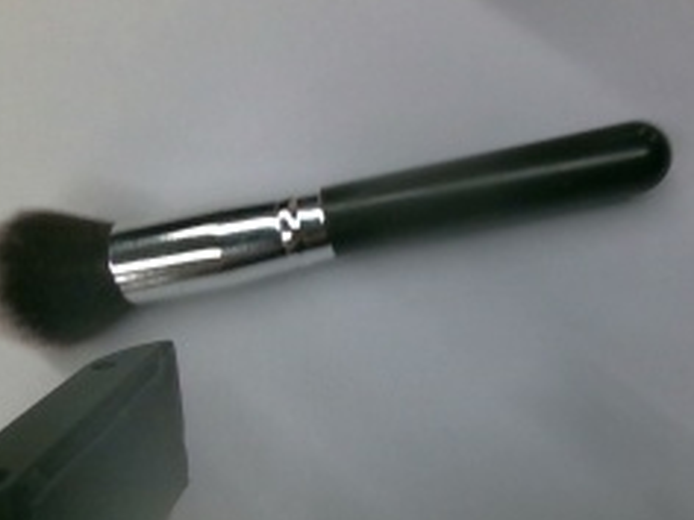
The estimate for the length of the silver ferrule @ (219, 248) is 5 centimetres.
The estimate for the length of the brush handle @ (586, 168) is 8 centimetres.
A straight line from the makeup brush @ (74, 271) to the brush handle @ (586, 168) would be 12 centimetres long.
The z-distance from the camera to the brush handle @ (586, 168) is 14 centimetres.
